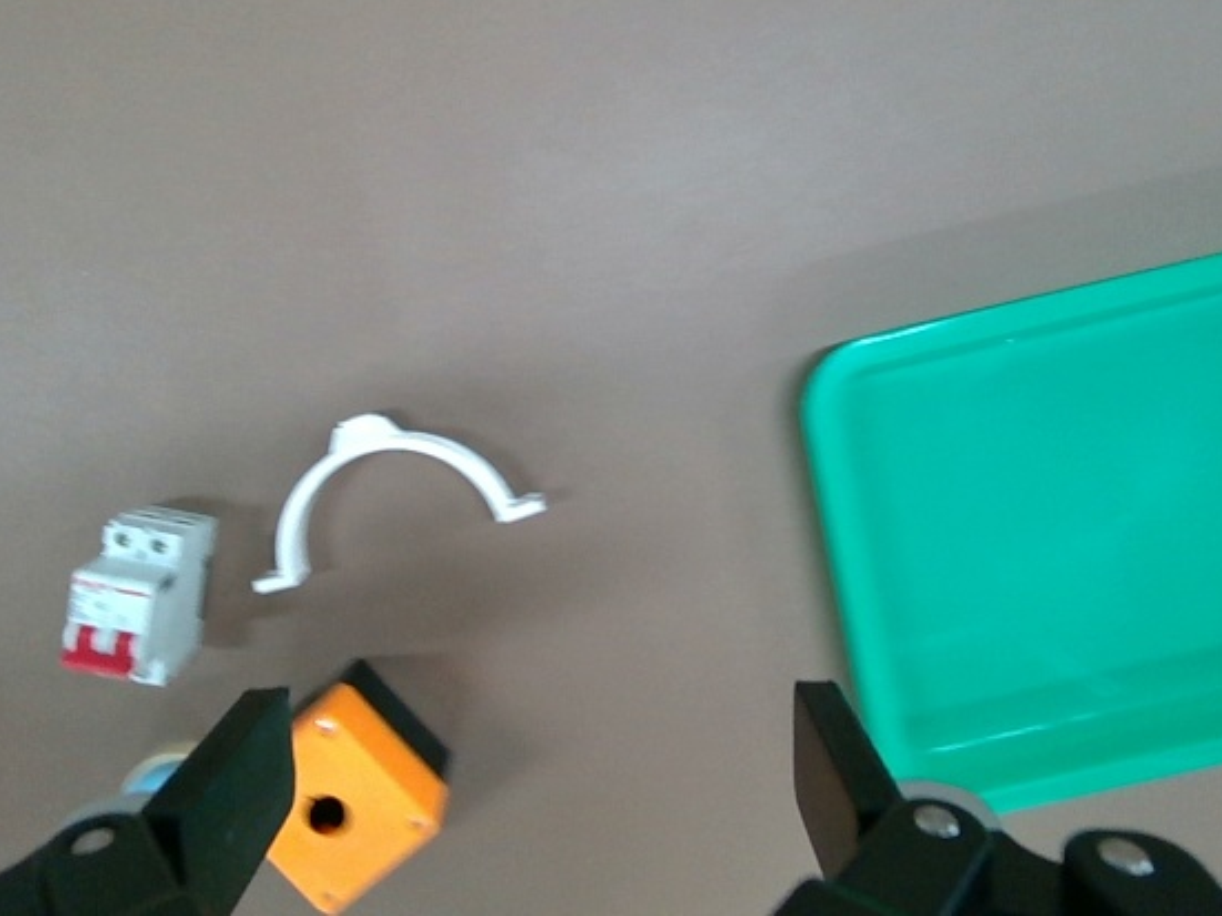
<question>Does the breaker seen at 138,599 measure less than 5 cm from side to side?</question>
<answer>no</answer>
